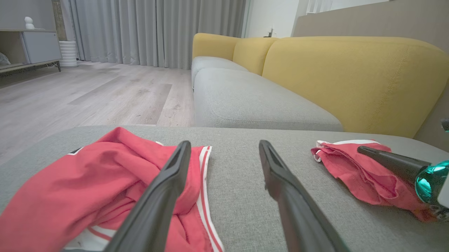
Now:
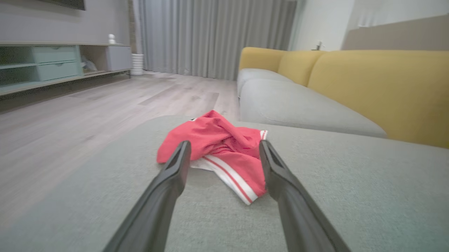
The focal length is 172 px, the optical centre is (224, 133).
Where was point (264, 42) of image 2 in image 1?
[217, 28]
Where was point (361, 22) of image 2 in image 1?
[309, 9]
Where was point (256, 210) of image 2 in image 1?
out of view
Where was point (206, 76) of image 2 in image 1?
[157, 65]
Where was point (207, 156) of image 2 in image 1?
[94, 229]
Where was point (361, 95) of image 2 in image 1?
[313, 83]
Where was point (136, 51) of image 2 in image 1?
[65, 37]
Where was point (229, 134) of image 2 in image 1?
[135, 177]
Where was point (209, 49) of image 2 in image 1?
[157, 35]
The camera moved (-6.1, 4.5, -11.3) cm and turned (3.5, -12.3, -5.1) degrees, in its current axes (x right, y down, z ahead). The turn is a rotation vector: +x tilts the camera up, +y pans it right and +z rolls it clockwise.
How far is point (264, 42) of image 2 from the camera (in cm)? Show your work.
Same point in image 1: (217, 28)
Lens distortion: small
Without the rotation = (217, 28) rotated by (-3.5, 12.3, 5.1) degrees = (263, 41)
Parallax in x = 263 − 264 = -1 px, too small to triangulate
Depth ≈ 338.4 cm
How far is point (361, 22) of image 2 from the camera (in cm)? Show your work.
Same point in image 1: (309, 9)
Lens distortion: too large to triangulate
Depth ≈ 152.6 cm
